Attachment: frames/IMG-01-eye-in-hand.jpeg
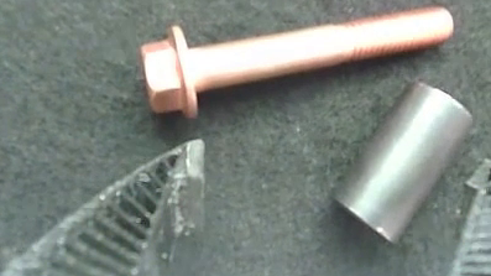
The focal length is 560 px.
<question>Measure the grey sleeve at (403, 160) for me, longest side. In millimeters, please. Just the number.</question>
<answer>39</answer>
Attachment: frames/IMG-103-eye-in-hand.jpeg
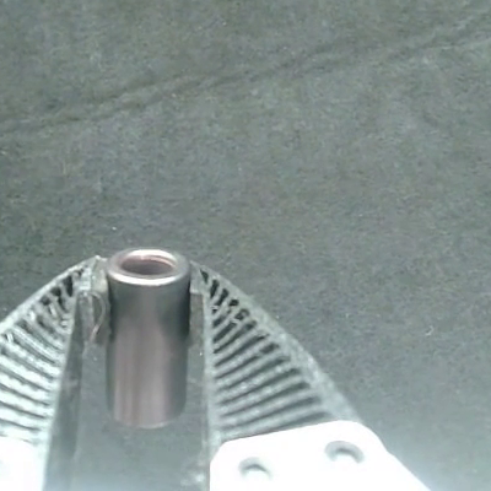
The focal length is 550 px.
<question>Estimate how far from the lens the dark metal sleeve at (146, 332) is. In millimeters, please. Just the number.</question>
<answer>123</answer>
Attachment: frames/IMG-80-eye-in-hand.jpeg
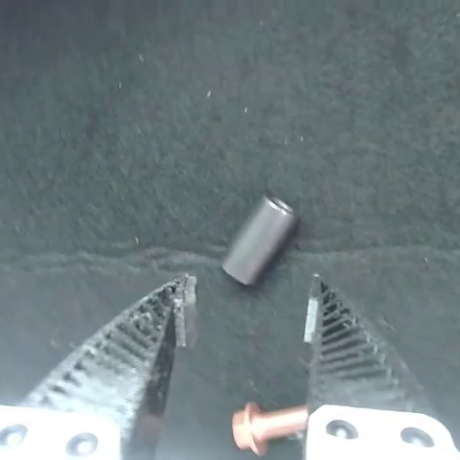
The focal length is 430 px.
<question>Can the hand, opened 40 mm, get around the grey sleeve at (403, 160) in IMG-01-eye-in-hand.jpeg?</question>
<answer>yes</answer>
